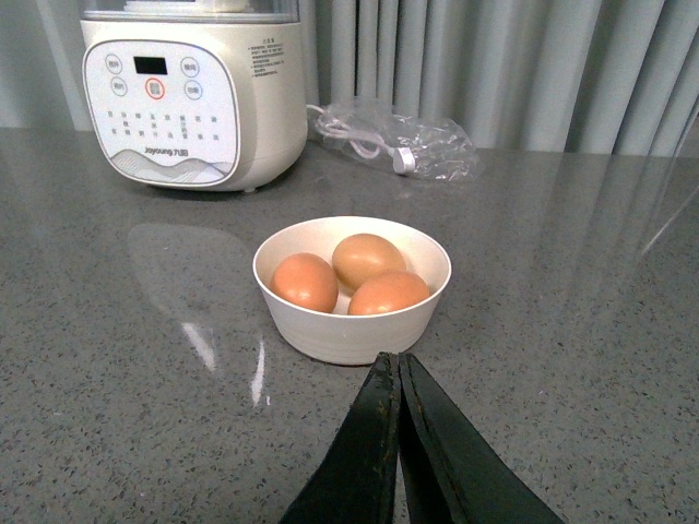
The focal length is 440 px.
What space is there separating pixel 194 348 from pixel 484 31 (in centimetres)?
57.3

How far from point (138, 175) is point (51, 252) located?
0.383ft

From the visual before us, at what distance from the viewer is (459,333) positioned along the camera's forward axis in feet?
0.918

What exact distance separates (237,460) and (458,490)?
163 millimetres

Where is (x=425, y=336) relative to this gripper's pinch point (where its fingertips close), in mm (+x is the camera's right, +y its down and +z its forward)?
(40, 22, 177)

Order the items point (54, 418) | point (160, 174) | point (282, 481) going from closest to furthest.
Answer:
point (282, 481)
point (54, 418)
point (160, 174)

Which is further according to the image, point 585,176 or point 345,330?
point 585,176

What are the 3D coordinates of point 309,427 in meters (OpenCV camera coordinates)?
(-0.020, 0.079, 0.215)

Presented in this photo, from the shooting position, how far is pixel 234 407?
225 millimetres

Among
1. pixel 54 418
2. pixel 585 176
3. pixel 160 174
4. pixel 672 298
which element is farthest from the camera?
pixel 585 176

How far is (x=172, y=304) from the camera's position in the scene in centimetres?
30.1

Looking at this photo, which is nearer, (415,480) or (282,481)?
(415,480)

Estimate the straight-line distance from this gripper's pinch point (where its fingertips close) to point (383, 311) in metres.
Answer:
0.134

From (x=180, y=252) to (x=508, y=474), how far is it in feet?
1.131

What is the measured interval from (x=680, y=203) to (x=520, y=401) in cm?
40.5

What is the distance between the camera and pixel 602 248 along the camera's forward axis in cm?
38.8

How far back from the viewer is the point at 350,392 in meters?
0.235

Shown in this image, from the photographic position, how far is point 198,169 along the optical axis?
1.391 ft

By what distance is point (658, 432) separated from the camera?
0.216 metres

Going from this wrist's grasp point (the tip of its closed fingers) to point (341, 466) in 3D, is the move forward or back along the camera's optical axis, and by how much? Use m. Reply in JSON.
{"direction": "back", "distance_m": 0.035}

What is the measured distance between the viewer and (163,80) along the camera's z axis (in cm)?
38.5

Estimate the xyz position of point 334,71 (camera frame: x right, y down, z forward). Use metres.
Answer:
(-0.023, -0.285, 0.629)

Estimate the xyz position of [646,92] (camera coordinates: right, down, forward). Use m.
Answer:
(0.417, -0.248, 0.608)

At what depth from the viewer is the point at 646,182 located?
53.9 centimetres

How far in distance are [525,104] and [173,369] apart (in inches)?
24.57

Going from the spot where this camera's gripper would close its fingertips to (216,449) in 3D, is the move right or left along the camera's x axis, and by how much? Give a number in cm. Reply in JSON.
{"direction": "left", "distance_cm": 7.1}

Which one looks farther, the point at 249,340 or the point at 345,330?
the point at 249,340
